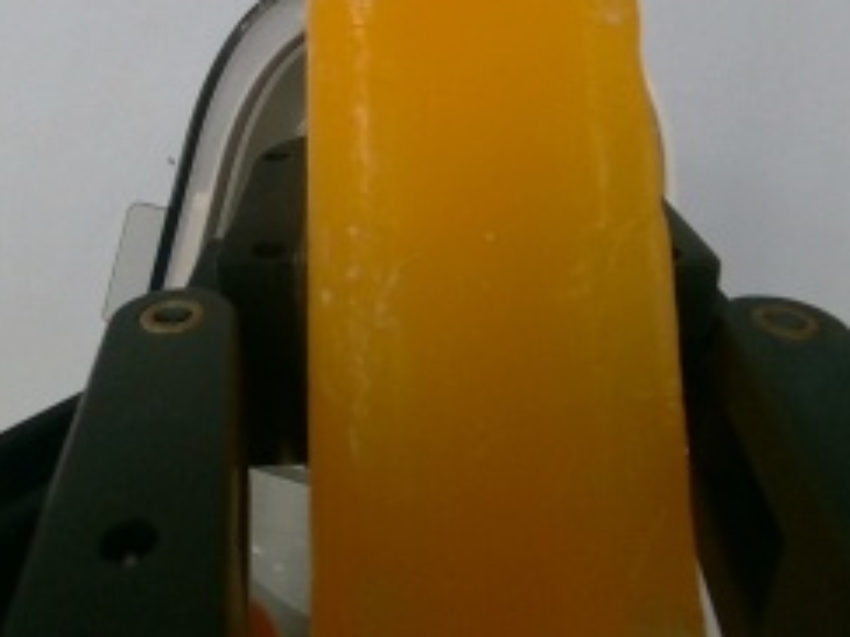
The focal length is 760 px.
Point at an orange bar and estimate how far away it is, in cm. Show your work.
Position in the image: (501, 453)
Endpoints: (310, 223), (660, 216)
Span in the image = √((660 − 310)² + (223 − 216)²) = 350 px
Real span ≈ 3.4 cm
Distance = focal length × real span ÷ span in the image = 760 × 3.4 ÷ 350 = 7.4 cm
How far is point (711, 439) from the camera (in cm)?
7.7
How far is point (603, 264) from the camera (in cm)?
7.3
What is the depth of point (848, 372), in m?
0.068
